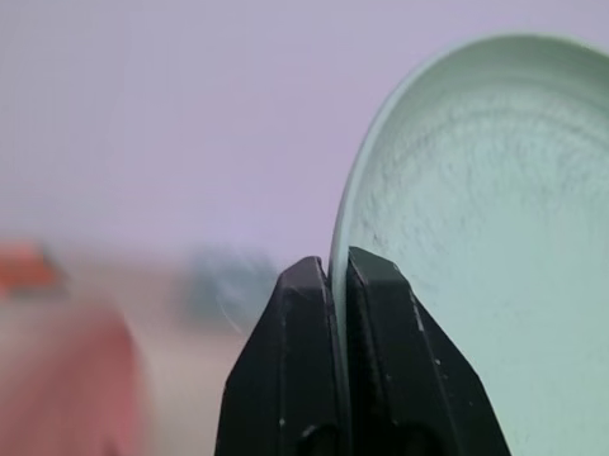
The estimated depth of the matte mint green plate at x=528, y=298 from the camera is 5.4 in.
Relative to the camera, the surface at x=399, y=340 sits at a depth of 2.7 in.
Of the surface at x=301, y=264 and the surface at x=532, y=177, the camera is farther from the surface at x=532, y=177.
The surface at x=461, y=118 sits 5.6 in from the camera.
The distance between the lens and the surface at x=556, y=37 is 5.9 in.
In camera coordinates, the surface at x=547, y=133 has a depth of 6.2 in.
